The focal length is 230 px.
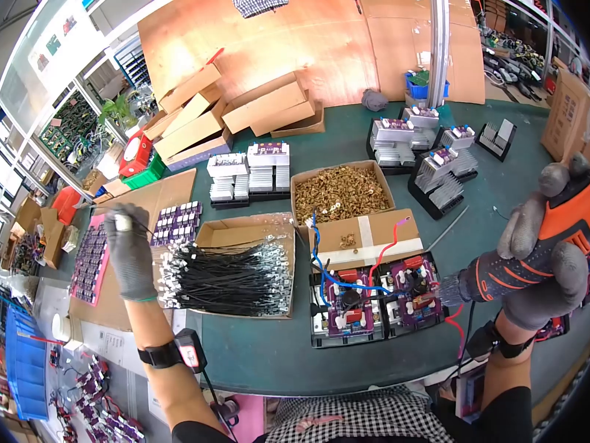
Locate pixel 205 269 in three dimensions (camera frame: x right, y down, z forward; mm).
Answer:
(-192, 107, 461)

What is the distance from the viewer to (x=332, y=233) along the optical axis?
1.381 feet

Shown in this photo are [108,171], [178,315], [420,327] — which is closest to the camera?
[420,327]

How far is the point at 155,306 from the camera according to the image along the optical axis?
27.3cm

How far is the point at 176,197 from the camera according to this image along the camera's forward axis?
653 millimetres

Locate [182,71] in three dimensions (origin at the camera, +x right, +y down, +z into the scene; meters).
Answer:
(-0.431, -0.591, 0.667)

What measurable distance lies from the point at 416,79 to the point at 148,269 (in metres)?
0.86

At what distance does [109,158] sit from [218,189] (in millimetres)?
574

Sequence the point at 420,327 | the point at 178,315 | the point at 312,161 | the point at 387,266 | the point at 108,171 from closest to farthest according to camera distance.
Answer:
the point at 420,327 < the point at 387,266 < the point at 178,315 < the point at 312,161 < the point at 108,171

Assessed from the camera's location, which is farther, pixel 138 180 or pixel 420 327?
pixel 138 180

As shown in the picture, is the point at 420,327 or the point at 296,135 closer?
the point at 420,327

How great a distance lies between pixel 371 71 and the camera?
64.3cm

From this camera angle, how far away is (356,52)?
2.008ft

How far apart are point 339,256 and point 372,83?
2.120ft

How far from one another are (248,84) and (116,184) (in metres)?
0.68

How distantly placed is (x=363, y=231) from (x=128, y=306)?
41.6cm

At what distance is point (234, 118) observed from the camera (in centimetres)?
61.6

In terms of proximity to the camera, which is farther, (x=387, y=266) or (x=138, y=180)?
(x=138, y=180)

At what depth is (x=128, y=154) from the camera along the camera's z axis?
0.70 metres

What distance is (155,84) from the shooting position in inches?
27.54

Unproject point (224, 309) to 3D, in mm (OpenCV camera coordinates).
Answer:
(-137, 177, 417)

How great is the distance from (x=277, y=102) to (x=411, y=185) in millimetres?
432

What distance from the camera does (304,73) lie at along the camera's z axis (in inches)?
26.73
